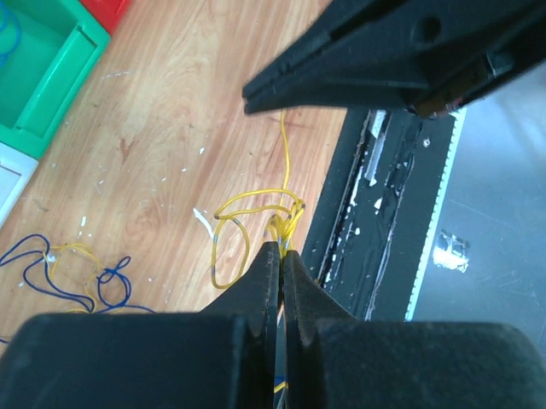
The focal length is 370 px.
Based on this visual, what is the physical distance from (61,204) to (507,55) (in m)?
0.34

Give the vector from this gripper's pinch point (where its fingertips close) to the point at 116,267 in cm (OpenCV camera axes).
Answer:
(-14.5, 3.8, 18.8)

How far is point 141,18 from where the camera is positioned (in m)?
0.36

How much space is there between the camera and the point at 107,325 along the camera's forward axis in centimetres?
3.4

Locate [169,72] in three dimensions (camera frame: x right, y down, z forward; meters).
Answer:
(-0.101, -0.128, 0.362)

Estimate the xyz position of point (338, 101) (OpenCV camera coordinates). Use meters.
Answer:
(0.030, -0.047, 0.169)

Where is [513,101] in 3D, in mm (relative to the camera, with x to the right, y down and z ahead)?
(351, -150, 524)

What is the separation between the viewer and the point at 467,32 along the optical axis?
0.11 meters

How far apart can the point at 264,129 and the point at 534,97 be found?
437mm

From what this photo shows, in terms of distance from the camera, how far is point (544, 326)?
1.725ft

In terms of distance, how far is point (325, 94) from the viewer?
16.4cm

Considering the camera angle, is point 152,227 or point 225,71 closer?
point 152,227

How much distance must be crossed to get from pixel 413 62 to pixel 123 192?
0.28m

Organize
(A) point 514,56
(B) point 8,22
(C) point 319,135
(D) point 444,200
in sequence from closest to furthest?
(A) point 514,56 < (B) point 8,22 < (C) point 319,135 < (D) point 444,200

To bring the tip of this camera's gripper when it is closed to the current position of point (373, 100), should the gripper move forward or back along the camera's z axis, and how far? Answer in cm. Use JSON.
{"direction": "forward", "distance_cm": 2.3}

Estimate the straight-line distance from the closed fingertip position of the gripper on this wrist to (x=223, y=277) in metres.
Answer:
0.23

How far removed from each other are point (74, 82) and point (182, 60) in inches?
4.19

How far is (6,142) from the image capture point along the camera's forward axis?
0.882 feet

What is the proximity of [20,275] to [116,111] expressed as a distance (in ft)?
0.54

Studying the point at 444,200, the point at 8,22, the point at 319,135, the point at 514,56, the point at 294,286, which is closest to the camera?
the point at 294,286

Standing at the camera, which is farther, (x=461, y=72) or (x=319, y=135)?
(x=319, y=135)

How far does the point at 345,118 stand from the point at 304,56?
30.0 cm

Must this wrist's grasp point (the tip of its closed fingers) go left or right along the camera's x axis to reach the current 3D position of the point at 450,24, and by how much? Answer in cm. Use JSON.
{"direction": "right", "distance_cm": 5.1}

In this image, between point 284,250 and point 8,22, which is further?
point 8,22

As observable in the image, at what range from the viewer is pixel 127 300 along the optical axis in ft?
1.11

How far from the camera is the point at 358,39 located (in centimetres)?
13.0

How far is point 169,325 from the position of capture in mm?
34
